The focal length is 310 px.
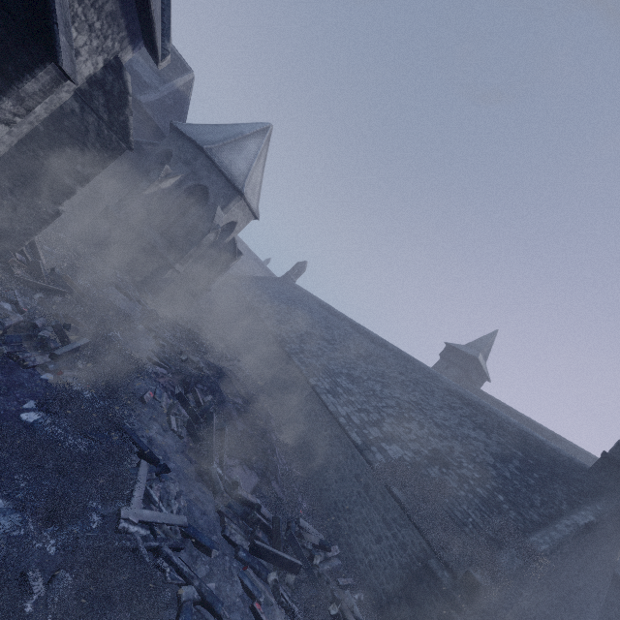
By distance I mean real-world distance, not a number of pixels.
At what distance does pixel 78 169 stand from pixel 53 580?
8.87 meters

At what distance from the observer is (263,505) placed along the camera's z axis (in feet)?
28.2

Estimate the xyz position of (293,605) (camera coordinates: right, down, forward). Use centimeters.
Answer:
(-37, 649, 680)

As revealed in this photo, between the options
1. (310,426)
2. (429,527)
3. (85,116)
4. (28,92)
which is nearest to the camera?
(28,92)

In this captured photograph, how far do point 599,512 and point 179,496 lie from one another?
13.7 metres

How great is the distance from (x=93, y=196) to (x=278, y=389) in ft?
48.1

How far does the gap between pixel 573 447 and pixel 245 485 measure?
2719 cm

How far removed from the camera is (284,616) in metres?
6.52

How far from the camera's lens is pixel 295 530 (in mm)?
8703

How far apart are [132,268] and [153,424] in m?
10.8

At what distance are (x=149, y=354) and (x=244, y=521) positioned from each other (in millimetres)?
6696

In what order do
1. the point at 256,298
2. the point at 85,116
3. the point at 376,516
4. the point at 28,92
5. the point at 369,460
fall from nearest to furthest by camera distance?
1. the point at 28,92
2. the point at 85,116
3. the point at 376,516
4. the point at 369,460
5. the point at 256,298

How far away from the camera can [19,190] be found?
25.5 feet

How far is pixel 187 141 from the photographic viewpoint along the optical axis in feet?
52.3

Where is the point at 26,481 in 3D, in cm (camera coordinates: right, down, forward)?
(-415, 252, 454)

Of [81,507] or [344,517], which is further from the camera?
[344,517]

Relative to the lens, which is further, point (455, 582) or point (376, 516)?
point (376, 516)

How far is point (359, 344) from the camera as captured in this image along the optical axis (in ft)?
81.9

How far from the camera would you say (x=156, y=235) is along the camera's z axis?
16359 mm

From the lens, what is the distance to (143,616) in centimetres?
416

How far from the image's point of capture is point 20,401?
5.71 meters

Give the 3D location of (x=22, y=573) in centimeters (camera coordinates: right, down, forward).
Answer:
(-344, 315, 372)

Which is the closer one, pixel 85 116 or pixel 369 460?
pixel 85 116
